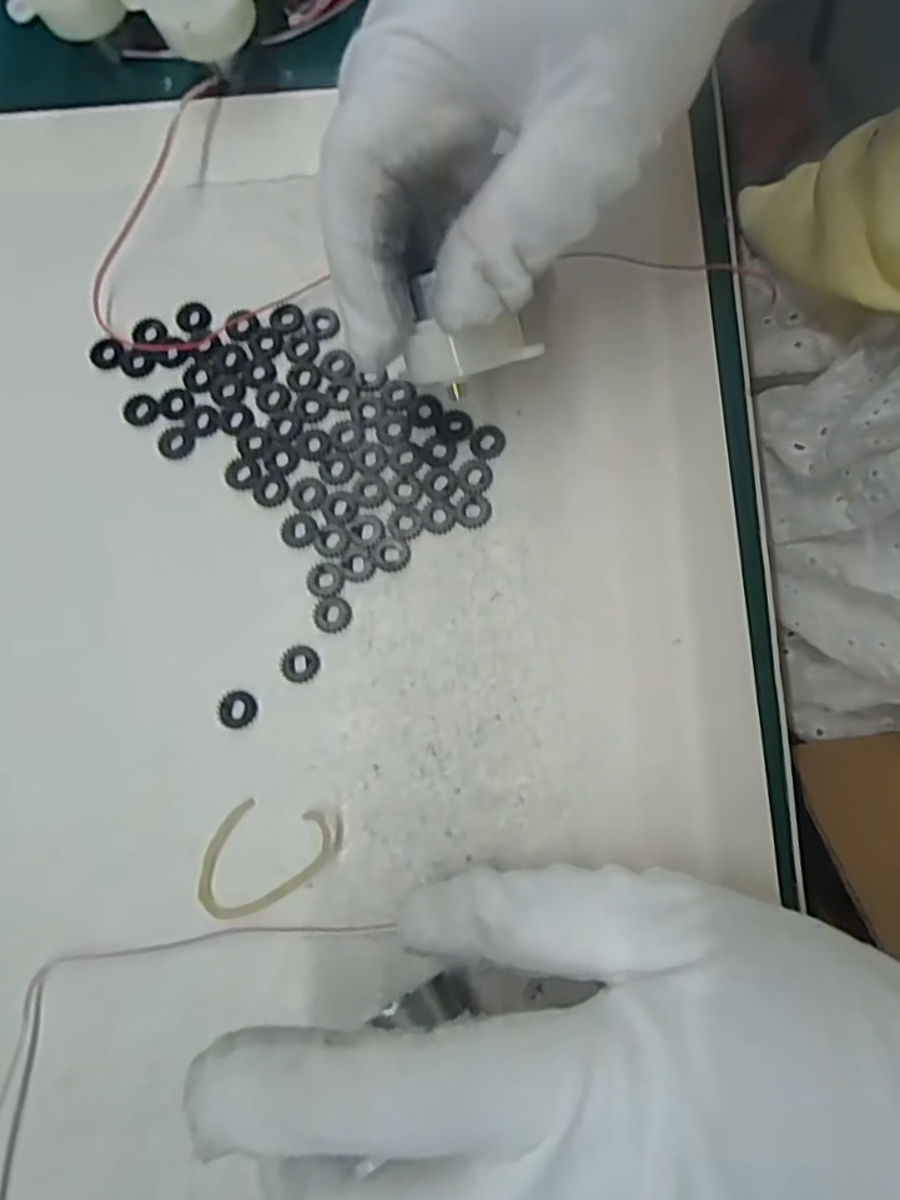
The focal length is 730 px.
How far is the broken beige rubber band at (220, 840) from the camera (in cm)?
19.4
